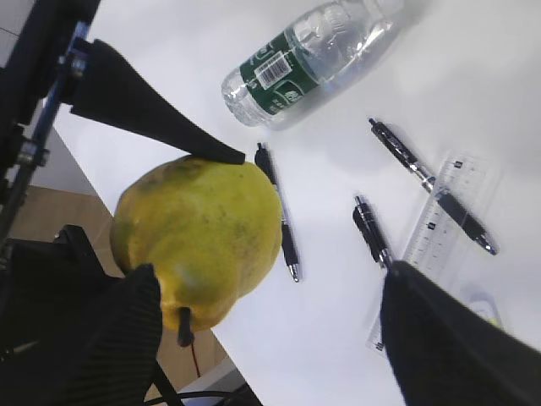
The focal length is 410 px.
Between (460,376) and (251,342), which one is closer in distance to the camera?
(460,376)

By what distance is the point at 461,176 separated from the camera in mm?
320

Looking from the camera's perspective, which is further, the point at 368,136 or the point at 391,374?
the point at 368,136

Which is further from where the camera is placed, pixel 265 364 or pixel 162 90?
pixel 162 90

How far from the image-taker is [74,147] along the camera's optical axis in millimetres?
662

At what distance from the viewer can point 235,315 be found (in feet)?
1.382

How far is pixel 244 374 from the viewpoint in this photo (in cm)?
40.3

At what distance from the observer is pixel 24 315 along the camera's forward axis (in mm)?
495

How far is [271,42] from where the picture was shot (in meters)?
0.388

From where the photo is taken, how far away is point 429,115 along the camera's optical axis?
1.135 feet

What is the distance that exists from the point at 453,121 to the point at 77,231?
48.6cm

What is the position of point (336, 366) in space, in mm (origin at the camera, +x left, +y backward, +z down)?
(-54, -352, 152)

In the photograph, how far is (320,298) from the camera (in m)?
0.371

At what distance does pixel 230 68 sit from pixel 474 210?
31.1cm

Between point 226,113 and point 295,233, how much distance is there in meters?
0.172

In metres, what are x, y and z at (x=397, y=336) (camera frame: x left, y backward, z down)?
(-0.032, -0.107, 0.038)

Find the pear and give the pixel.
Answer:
[199,238]

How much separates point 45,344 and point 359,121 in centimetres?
34.0
